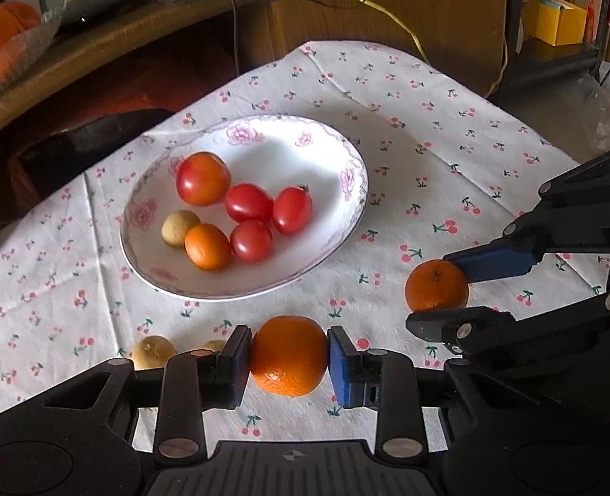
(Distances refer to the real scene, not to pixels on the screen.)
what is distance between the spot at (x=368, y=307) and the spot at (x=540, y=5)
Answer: Estimated: 102.3 cm.
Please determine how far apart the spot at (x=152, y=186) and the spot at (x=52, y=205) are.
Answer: They're about 15.2 cm apart.
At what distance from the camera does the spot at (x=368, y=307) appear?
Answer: Approximately 22.9 cm.
